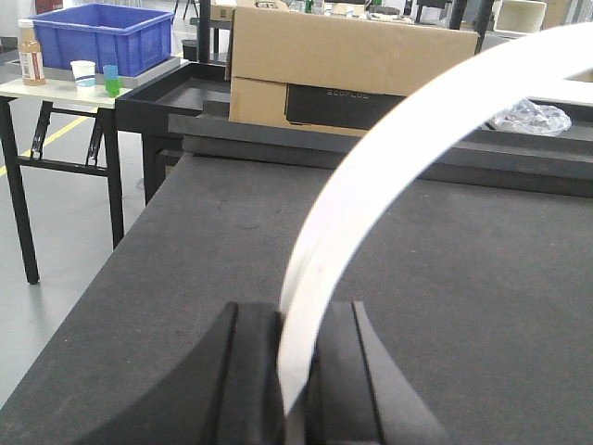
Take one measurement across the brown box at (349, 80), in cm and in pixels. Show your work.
True size ≈ 21.6 cm
Opposite edges: (344, 133), (356, 19)
Size in pixels = √((356 − 344)² + (133 − 19)²) = 115 px
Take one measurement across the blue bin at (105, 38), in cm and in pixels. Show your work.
True size ≈ 46.3 cm
Opposite edges: (35, 31), (171, 46)
Size in pixels = √((171 − 35)² + (46 − 31)²) = 137 px
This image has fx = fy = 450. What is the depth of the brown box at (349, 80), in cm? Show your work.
Depth = focal length × true size / size in pixels = 450 × 21.6 / 115 = 84.5 cm
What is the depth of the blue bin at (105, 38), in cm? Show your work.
Depth = focal length × true size / size in pixels = 450 × 46.3 / 137 = 152.1 cm
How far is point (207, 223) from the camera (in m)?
0.717
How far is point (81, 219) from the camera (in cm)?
209.9
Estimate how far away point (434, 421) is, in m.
0.072
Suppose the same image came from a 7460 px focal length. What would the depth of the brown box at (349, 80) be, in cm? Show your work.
Depth = focal length × true size / size in pixels = 7460 × 21.6 / 115 = 1401.2 cm
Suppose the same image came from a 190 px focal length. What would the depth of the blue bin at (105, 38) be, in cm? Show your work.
Depth = focal length × true size / size in pixels = 190 × 46.3 / 137 = 64.2 cm
